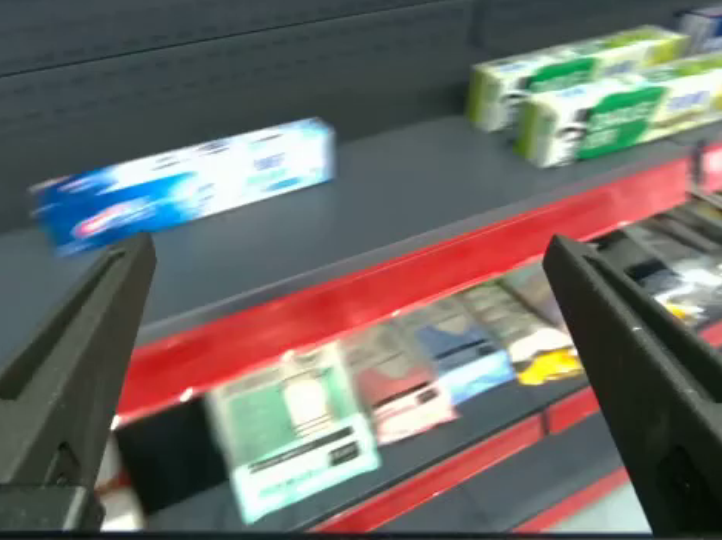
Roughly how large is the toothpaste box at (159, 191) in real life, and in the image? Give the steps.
True size ≈ 20.9 cm
Opposite edges: (42, 221), (333, 148)
Size in the image = sqrt((333 - 42)^2 + (221 - 148)^2) = 300 px
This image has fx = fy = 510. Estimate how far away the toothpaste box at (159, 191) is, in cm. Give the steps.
Distance = focal length * true size / size in the image = 510 * 20.9 / 300 = 35.5 cm
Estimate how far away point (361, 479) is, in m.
0.645
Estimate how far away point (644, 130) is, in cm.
41.7
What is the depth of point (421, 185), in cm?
39.9
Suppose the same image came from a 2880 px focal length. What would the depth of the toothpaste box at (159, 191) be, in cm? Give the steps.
Distance = focal length * true size / size in the image = 2880 * 20.9 / 300 = 200.6 cm
